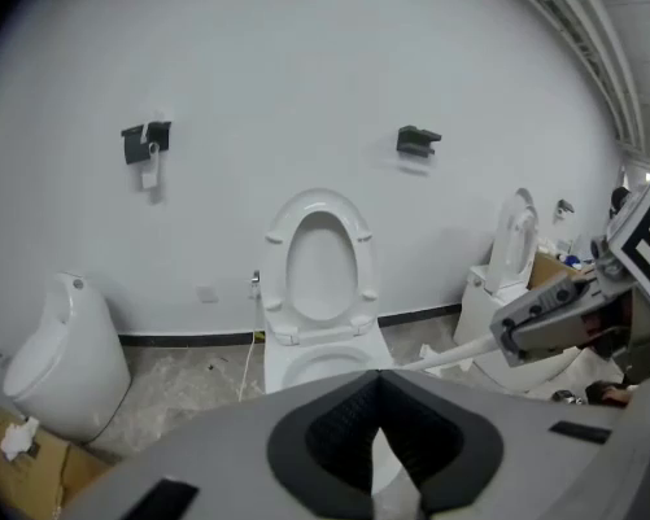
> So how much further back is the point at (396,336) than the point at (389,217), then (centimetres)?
By about 19.5 cm.
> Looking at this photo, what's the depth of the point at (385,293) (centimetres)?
It's roughly 107.3 cm from the lens.
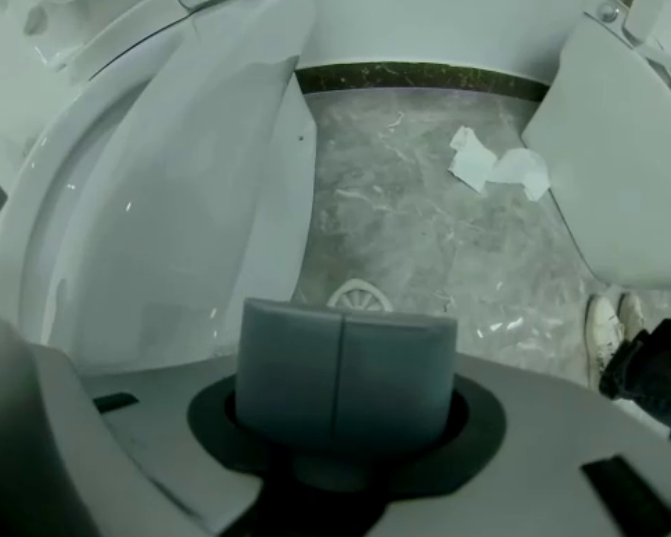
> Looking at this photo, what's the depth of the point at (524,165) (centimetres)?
It's roughly 36.3 cm from the lens.
